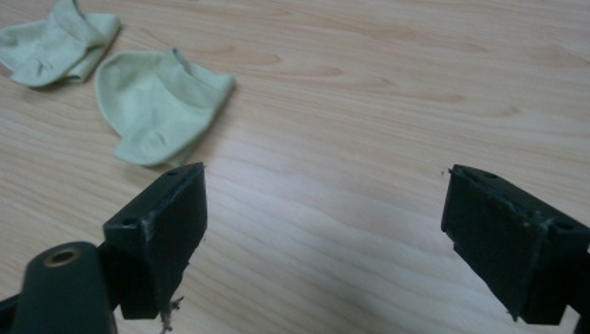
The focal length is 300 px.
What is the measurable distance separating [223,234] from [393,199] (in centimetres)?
9.3

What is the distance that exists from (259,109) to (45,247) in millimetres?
147

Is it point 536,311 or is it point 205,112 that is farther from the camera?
point 205,112

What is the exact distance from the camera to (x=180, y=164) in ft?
0.610

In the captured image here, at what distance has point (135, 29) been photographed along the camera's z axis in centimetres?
27.4

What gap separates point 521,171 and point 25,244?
0.920 ft

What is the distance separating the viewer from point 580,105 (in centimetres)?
19.4

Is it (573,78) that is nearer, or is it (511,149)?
(511,149)

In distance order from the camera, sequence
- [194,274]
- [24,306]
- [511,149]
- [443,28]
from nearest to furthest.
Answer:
[24,306]
[194,274]
[511,149]
[443,28]

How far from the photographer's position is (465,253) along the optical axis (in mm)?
86

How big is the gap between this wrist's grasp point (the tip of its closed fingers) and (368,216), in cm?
6.0

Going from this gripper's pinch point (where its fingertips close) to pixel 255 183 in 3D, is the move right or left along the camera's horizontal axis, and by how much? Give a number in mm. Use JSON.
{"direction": "left", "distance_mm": 31}

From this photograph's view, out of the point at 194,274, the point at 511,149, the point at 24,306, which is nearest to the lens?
the point at 24,306

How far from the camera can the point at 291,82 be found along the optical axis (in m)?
0.221

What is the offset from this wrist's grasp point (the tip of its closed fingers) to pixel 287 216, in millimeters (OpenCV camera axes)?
(-12, 18, 51)

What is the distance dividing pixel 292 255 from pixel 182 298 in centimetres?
5.6

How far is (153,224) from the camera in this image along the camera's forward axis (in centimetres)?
6.7

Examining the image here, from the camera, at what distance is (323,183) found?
0.173 m

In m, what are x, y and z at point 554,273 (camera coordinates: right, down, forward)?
(0.055, 0.022, 0.063)

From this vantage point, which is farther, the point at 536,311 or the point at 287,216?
the point at 287,216

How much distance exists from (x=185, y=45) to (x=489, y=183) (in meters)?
0.253

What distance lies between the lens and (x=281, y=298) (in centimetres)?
14.1

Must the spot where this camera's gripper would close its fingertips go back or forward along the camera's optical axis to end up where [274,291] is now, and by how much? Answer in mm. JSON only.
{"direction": "forward", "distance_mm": 31}

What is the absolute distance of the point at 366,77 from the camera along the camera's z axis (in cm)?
21.9

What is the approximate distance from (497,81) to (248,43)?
190mm

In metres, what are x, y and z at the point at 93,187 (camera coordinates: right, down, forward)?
(-0.122, 0.012, 0.184)

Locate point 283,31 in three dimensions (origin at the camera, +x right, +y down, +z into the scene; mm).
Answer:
(-9, -117, 257)
